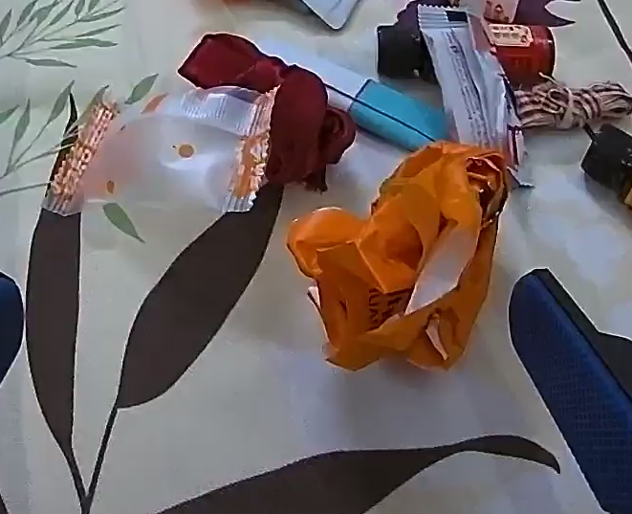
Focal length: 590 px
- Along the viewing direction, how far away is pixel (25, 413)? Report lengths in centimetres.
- 15 cm
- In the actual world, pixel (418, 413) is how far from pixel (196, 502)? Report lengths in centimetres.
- 6 cm
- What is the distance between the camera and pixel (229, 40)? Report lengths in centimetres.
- 20 cm
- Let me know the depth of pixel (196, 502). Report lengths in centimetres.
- 14 cm
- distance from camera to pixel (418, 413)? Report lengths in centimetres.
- 16 cm
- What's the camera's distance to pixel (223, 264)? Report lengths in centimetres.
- 18 cm
